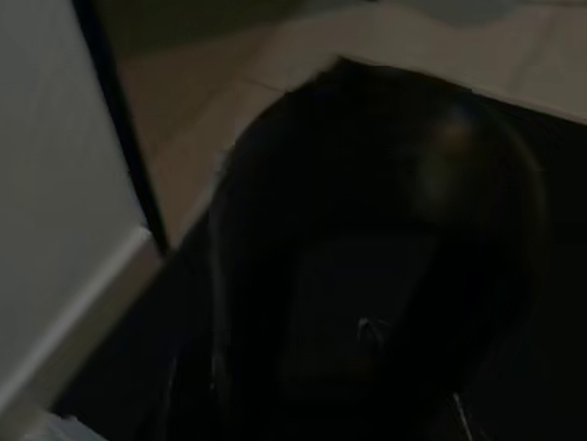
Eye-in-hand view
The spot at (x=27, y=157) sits 32 inches from the camera.
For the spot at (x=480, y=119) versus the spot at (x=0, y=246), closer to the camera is the spot at (x=480, y=119).
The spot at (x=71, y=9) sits 32 inches from the camera.
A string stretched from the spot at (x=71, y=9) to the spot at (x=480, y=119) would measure 32 inches.
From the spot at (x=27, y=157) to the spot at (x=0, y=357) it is 11 inches.
